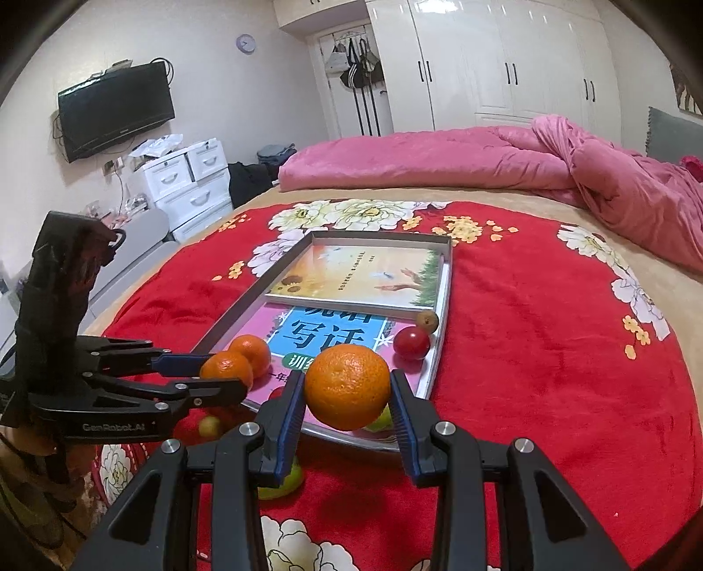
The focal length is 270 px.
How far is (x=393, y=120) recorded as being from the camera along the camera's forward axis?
214.6 cm

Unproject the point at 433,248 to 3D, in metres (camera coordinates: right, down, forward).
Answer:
(0.120, -0.084, 0.364)

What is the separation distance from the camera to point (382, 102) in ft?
8.260

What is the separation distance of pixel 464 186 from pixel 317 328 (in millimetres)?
584

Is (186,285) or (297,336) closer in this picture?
(297,336)

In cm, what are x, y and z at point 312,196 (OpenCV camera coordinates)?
(-10.7, -32.1, 73.1)

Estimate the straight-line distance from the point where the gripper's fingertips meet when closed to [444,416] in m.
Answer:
0.099

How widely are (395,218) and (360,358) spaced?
41.4 cm

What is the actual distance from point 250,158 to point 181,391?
2459 mm

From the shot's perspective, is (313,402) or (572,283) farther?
(572,283)

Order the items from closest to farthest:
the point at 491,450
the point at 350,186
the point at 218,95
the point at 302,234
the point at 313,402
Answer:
the point at 491,450
the point at 313,402
the point at 302,234
the point at 350,186
the point at 218,95

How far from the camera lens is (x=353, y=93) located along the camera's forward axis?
2546 mm

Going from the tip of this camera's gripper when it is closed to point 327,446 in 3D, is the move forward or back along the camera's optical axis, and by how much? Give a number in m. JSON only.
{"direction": "forward", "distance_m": 0.040}

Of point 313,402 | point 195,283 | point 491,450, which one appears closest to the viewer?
point 491,450

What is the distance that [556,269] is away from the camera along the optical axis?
0.896 feet

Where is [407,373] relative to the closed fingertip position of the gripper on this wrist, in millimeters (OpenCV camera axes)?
(49, 20, 95)

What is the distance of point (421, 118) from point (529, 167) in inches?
82.57

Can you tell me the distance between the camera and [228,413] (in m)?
0.216

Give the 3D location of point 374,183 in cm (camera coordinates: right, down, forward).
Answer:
(7.2, -34.7, 69.7)

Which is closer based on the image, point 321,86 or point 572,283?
point 572,283

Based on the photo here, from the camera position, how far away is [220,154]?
4.354 ft

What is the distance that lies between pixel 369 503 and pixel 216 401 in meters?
0.120

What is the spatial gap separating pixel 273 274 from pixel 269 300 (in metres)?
0.043

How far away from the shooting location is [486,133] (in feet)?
2.832

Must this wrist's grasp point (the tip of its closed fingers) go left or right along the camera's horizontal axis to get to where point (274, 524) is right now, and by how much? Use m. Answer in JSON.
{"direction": "left", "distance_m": 0.054}

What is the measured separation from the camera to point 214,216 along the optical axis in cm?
141.2

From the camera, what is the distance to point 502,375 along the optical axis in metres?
0.198
